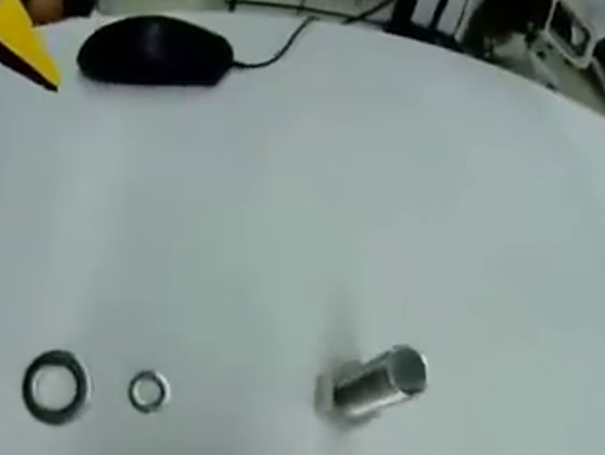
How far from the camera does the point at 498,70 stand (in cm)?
38.7

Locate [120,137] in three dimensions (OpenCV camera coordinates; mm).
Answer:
(-109, -60, 234)

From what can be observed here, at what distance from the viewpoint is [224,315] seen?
19.0 cm

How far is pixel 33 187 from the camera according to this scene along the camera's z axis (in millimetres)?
204

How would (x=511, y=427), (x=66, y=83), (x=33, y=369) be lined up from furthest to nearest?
(x=66, y=83), (x=511, y=427), (x=33, y=369)

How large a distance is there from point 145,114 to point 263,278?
5.35 inches

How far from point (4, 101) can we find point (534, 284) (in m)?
0.398

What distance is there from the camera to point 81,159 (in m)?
0.221

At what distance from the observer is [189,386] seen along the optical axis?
16.9cm

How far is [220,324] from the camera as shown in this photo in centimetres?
18.7

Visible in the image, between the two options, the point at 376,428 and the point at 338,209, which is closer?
the point at 376,428

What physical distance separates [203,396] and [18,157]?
0.190m

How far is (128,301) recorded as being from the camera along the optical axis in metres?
0.183

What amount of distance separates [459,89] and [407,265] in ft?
0.671

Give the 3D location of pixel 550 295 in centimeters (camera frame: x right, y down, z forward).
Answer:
(17.9, 3.6, 25.0)

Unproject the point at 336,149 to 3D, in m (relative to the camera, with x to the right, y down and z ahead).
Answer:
(0.023, -0.051, 0.263)

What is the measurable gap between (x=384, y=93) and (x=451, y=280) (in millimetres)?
154

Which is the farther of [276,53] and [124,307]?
[276,53]

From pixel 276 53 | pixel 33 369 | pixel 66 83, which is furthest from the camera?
pixel 276 53

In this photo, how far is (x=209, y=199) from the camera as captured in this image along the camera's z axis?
222 mm

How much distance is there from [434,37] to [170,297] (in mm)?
1879

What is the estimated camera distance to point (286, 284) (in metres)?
0.206

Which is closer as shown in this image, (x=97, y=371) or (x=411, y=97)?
(x=97, y=371)
